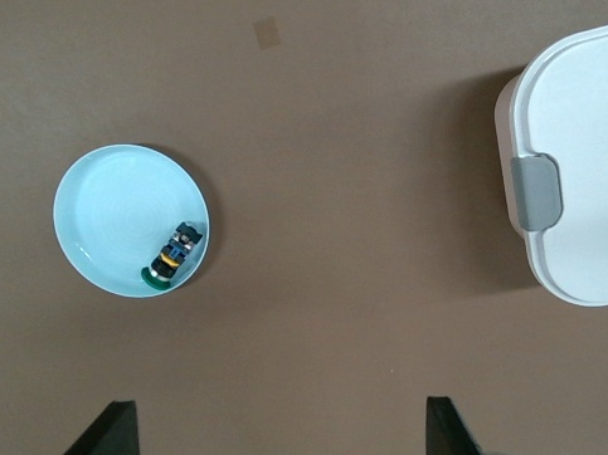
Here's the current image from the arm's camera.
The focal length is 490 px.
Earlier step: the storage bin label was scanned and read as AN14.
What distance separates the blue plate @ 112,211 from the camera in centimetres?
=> 59.2 centimeters
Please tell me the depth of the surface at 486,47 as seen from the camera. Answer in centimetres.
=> 52.0 centimeters
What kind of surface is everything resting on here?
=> A plain brown, flat surface
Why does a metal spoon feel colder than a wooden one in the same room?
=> Metal conducts heat away from your hand faster than wood does, so it feels colder even at the same temperature.
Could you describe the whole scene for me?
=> A light blue round plate sits on the left of a brown surface, with a small multicoloured object near its lower right edge. On the right is part of a white container with a grey latch. Two dark gripper fingers poke in at the bottom of the view.
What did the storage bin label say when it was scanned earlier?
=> The storage bin label read AN14.
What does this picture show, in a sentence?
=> It shows a top-down view of a brown surface with a small colourful object on a light blue plate and a white lidded container off to the right.
